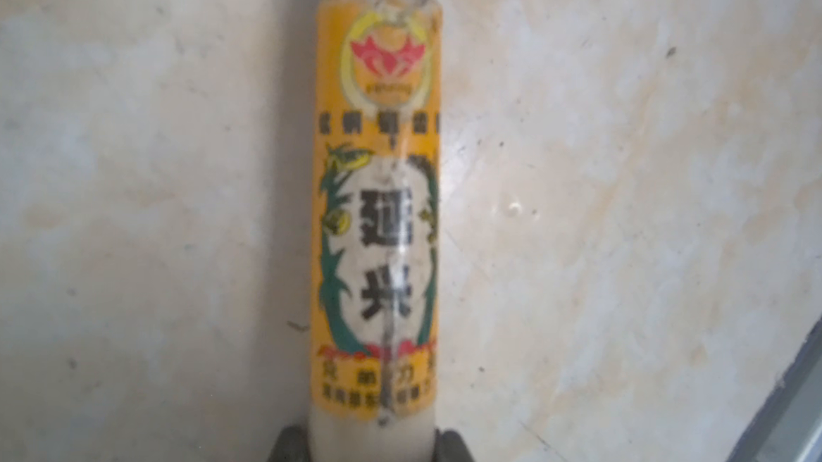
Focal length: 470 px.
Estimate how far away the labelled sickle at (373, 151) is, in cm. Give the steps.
Real size ~ 2.0 cm
Edges: (312, 151), (438, 153)
Apparent size = sqrt((438 - 312)**2 + (153 - 151)**2) = 126 px
Depth = focal length * real size / apparent size = 470 * 2.0 / 126 = 7.5 cm
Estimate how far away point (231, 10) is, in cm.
7.8
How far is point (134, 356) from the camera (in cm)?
8.0
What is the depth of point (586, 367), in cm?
12.0
